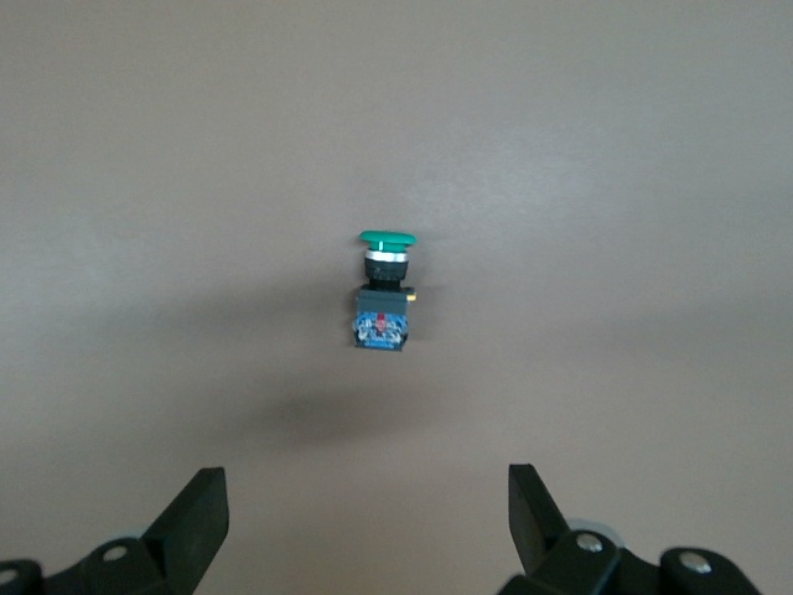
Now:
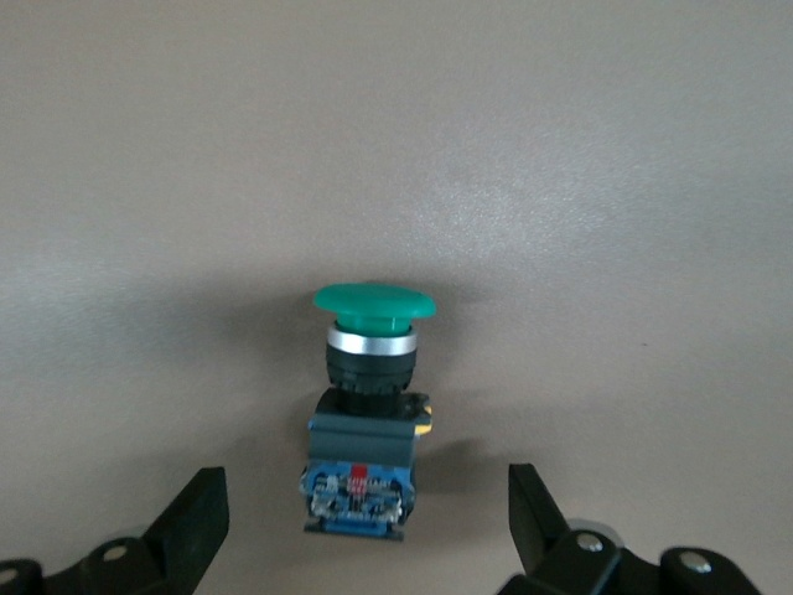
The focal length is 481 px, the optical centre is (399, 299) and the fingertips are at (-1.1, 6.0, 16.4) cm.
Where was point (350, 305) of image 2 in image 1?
[376, 238]
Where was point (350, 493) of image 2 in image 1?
[376, 328]
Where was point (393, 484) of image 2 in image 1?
[397, 323]
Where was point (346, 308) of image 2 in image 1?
[375, 239]
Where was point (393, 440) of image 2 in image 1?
[397, 302]
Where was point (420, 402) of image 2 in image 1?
[410, 290]
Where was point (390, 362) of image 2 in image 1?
[396, 265]
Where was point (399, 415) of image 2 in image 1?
[400, 291]
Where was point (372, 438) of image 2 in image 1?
[387, 301]
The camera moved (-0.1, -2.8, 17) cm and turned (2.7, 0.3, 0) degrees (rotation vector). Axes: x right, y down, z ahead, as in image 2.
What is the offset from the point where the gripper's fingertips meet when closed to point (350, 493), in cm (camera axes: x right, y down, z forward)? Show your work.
In image 1: (376, 328)
Lens distortion: small
With the camera's turn undone = (376, 328) rotated by (-2.7, -0.3, 0) degrees = (373, 351)
Disparity in y = 351 - 493 = -142 px
Pixels from centre = 351 - 299 = 52 px
Depth = (focal length * move down - pixels from centre * move ahead) / disparity = (481 * (-2.8) - 52 * 17) / (-142) = (-1346.8 - 884) / (-142) = -2230.8 / (-142) = 15.7 cm
Right of the camera = (x - centre x) * depth / focal length = (350 - 399) * 15.7 / 481 = -1.6 cm
Down from the camera = (y - centre y) * depth / focal length = (493 - 299) * 15.7 / 481 = 6.3 cm
From the fingertips = (right, down, depth) - fingertips = (-1.6, 6.3, 15.7) - (-1.1, 6.0, 16.4) = (-0.5, 0.3, -0.7) cm
Between the fingers? yes
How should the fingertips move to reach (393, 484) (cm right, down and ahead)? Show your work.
In image 1: (397, 323)
Lens distortion: small
With the camera's turn undone = (397, 323) rotated by (-2.7, -0.3, 0) degrees = (394, 346)
Disparity in y = 346 - 484 = -138 px
Pixels from centre = 346 - 299 = 47 px
Depth = (focal length * move down - pixels from centre * move ahead) / disparity = (481 * (-2.8) - 47 * 17) / (-138) = (-1346.8 - 799) / (-138) = -2145.8 / (-138) = 15.5 cm
Right of the camera = (x - centre x) * depth / focal length = (393 - 399) * 15.5 / 481 = -0.2 cm
Down from the camera = (y - centre y) * depth / focal length = (484 - 299) * 15.5 / 481 = 6.0 cm
From the fingertips = (right, down, depth) - fingertips = (-0.2, 6.0, 15.5) - (-1.1, 6.0, 16.4) = (0.9, 0.0, -0.9) cm
Between the fingers? yes
